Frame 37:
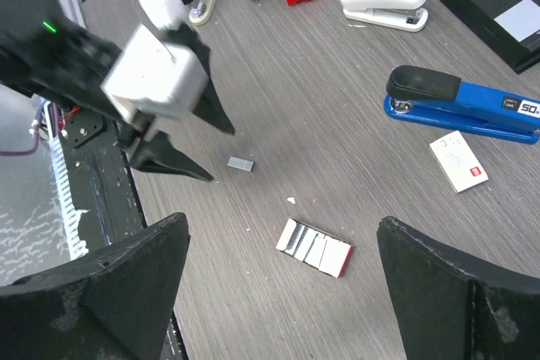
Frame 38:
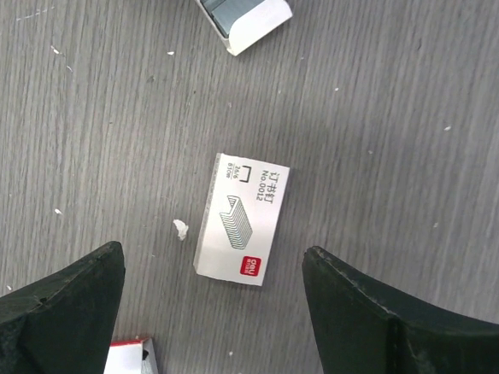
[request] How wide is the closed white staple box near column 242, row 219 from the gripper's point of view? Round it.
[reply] 3 centimeters
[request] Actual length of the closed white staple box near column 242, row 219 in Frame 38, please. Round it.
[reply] 5 centimeters
